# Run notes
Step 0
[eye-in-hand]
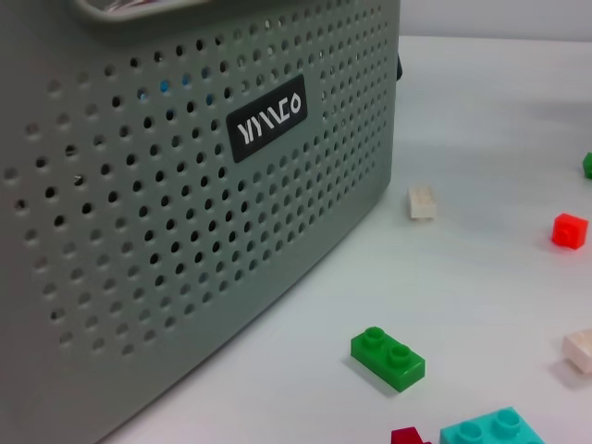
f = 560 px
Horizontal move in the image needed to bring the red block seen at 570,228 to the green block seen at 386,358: left.
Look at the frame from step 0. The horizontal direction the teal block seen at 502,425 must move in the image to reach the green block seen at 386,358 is left.
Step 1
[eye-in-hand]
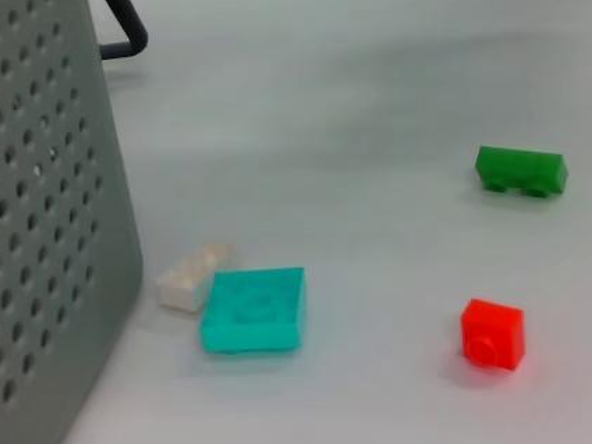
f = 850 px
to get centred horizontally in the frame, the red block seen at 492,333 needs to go left.
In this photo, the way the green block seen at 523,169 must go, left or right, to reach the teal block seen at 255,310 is left.
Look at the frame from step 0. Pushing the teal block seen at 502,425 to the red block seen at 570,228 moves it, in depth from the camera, farther
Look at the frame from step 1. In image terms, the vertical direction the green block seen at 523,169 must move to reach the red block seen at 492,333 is down.
